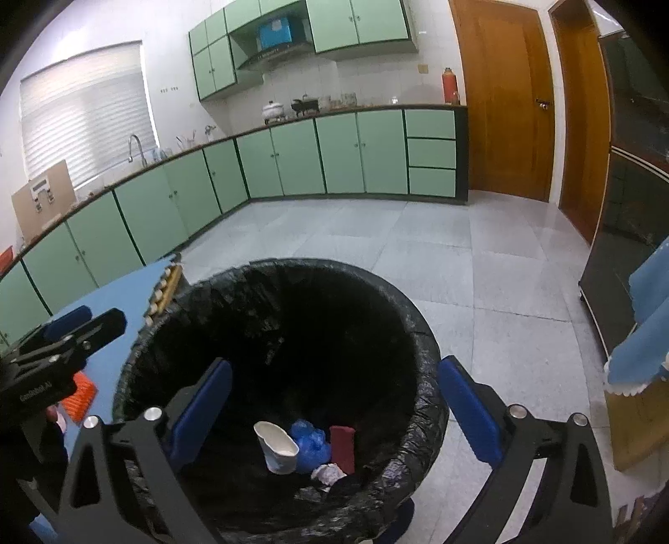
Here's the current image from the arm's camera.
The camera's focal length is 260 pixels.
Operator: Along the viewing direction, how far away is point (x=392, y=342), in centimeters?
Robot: That's 24.9 centimeters.
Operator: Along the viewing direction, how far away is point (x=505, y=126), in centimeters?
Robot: That's 158.2 centimeters.
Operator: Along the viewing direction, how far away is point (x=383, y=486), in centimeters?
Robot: That's 11.6 centimeters.
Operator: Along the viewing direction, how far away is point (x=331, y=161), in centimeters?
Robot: That's 199.6 centimeters.
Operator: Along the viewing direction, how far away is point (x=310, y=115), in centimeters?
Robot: That's 181.6 centimeters.
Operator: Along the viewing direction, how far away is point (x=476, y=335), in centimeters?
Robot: That's 82.3 centimeters.
